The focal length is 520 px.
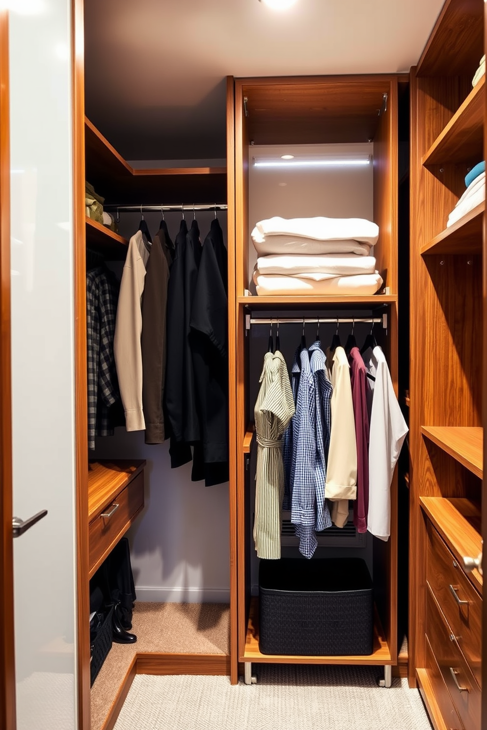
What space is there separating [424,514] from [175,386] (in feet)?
3.60

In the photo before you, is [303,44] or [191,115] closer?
[303,44]

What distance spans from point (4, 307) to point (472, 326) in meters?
1.64

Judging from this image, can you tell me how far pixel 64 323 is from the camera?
1.37 metres

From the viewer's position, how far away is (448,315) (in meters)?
1.99

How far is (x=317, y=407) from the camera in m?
1.99

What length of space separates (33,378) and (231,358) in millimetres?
1013

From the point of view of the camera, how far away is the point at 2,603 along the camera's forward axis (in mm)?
1030

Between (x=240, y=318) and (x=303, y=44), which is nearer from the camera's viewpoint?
(x=303, y=44)

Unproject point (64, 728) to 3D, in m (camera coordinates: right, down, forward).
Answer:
(-0.47, 0.95, 1.37)

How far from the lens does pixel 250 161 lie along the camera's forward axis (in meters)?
2.48

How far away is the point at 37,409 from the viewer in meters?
1.20

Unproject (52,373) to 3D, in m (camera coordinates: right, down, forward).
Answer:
(-0.47, 0.02, 1.29)

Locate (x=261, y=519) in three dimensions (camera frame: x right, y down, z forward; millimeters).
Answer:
(71, 594, 2006)

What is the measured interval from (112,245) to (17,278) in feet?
3.85

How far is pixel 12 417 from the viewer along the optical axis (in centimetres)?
107

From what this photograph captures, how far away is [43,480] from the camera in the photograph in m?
1.24

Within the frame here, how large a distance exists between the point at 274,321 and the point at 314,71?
95 cm

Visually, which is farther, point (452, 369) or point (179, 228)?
point (179, 228)

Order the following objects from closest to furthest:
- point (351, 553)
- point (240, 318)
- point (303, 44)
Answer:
1. point (303, 44)
2. point (240, 318)
3. point (351, 553)

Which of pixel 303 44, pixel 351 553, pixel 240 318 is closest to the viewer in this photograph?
pixel 303 44

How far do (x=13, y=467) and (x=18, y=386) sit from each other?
17cm

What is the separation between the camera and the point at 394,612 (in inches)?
81.0
